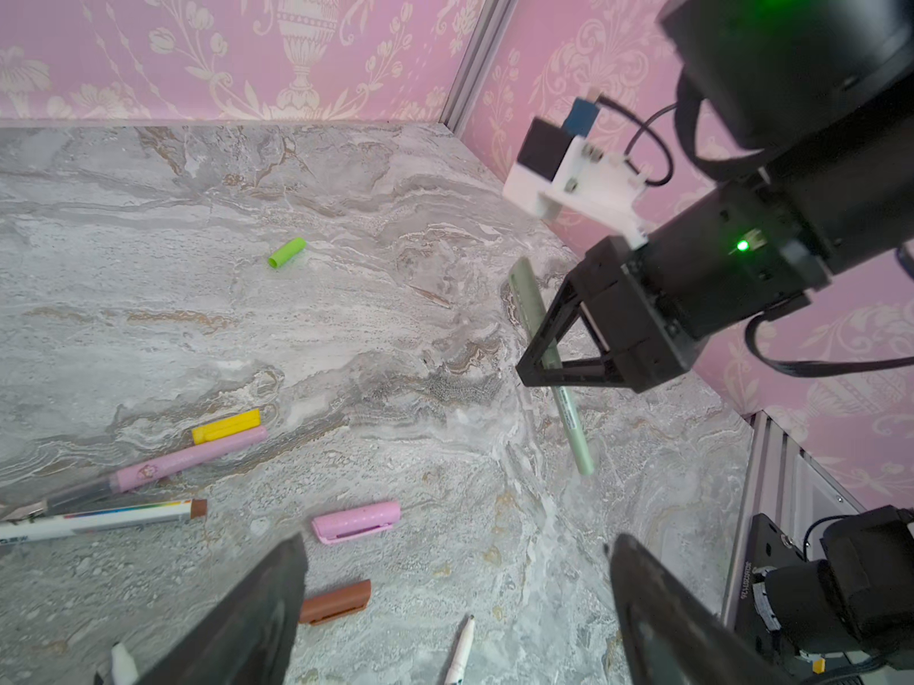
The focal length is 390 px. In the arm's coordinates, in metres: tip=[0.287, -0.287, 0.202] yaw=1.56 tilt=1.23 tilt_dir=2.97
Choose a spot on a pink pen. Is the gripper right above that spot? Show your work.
Pink pen: pixel (193, 460)
Going straight down, the gripper lands at: (322, 647)
Error right in the picture ≈ -0.100 m
Error up in the picture ≈ 0.085 m
Picture right, in the arm's axes = (cos(yaw), sin(yaw)) = (cos(1.56), sin(1.56)) = (0.011, 1.000)
Picture up, in the arm's axes = (-sin(yaw), cos(yaw)) = (-1.000, 0.011)
Move = error right × picture right + error up × picture up = -0.100 × (0.011, 1.000) + 0.085 × (-1.000, 0.011) = (-0.086, -0.099) m
Target = tip + move = (0.287, -0.287) + (-0.086, -0.099) = (0.201, -0.386) m
Distance to move = √((-0.086)² + (-0.099)²) = 0.131 m
Lined up (within 0.02 m)? 0.131 ≥ 0.02, so no
